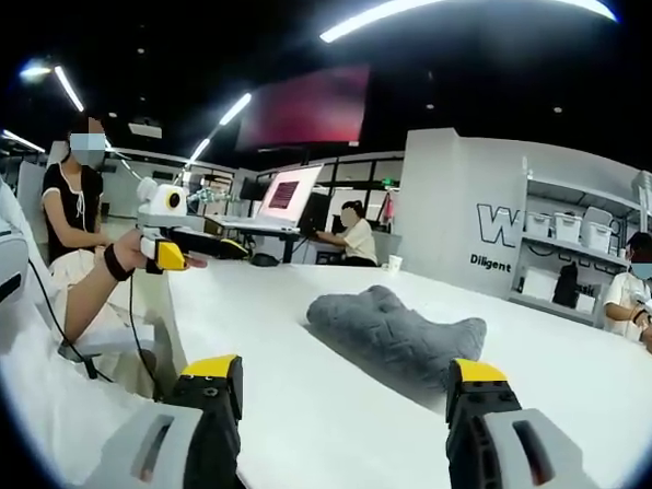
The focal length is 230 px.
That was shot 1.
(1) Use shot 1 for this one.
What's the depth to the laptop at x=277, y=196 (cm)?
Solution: 91.2 cm.
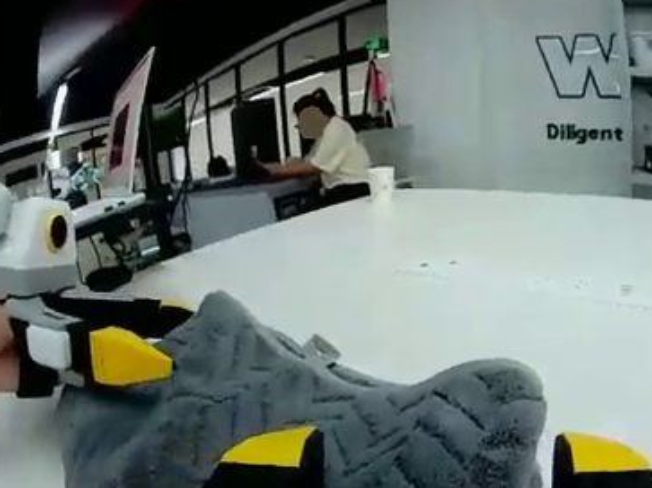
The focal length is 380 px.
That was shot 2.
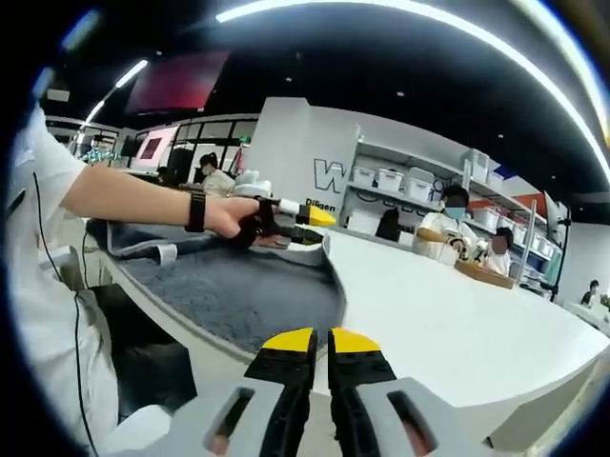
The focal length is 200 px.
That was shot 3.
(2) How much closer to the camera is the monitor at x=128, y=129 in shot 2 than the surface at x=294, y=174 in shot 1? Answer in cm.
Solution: 28.0 cm.
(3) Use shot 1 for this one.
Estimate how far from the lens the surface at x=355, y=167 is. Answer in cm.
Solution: 450.4 cm.
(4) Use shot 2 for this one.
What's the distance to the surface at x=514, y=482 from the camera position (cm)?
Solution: 8.3 cm.
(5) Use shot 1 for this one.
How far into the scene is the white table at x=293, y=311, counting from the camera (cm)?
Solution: 39.2 cm.
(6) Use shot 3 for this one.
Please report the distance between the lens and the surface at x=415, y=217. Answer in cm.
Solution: 269.8 cm.
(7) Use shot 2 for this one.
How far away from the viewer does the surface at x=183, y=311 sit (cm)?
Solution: 27.6 cm.
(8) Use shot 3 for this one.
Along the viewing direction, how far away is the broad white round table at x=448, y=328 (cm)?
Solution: 22.3 cm.
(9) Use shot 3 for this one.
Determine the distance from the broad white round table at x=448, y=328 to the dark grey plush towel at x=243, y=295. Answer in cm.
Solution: 28.1 cm.
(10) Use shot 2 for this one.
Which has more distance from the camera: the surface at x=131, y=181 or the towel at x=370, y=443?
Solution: The surface at x=131, y=181.
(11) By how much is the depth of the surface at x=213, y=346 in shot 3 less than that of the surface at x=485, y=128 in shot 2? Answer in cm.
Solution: 218.2 cm.
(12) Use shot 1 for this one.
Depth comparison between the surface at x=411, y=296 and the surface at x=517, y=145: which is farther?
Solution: The surface at x=517, y=145.
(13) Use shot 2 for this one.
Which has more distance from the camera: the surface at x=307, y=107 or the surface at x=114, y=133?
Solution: The surface at x=307, y=107.
